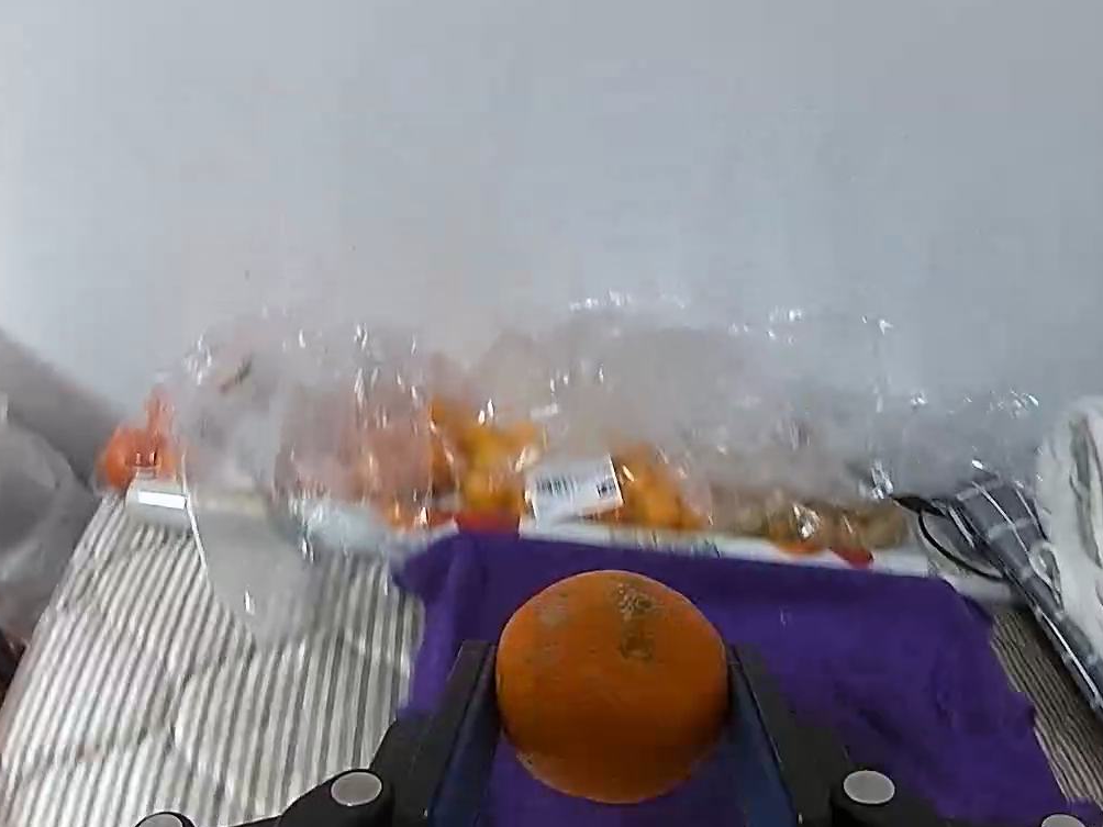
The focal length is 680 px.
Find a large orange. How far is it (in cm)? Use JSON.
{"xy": [611, 669], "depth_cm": 10.3}
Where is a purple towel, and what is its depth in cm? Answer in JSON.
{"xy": [886, 659], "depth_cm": 39.7}
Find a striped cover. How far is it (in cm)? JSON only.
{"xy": [141, 704], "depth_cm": 26.1}
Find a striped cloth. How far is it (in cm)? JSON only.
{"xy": [995, 505], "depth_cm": 48.3}
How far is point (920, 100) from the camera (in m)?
0.39
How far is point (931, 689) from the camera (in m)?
0.38
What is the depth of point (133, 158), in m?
0.33
